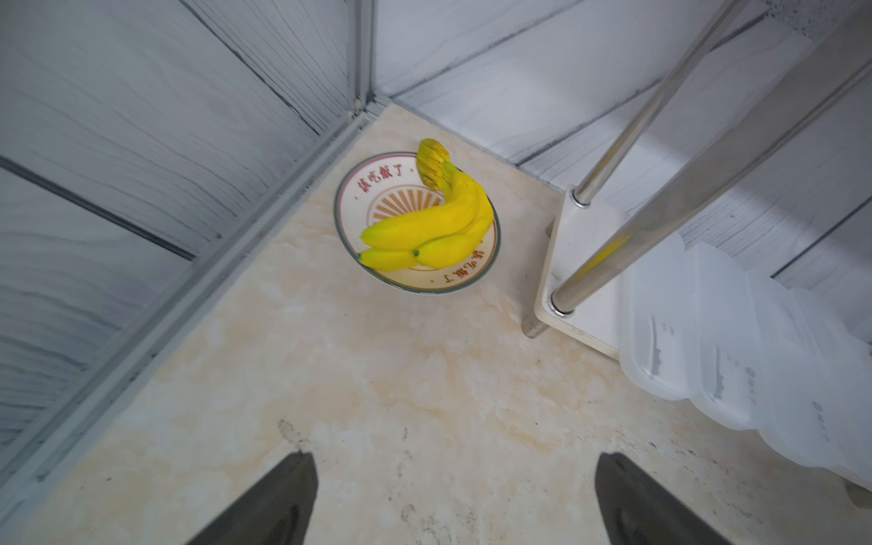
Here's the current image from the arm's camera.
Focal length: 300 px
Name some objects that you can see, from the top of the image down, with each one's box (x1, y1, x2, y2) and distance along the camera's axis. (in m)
yellow banana bunch: [360, 139, 494, 271], 0.306 m
white patterned plate: [334, 152, 500, 294], 0.378 m
translucent plastic container: [619, 233, 698, 401], 0.288 m
translucent plastic container: [685, 244, 763, 430], 0.333 m
translucent plastic container: [748, 273, 842, 467], 0.330 m

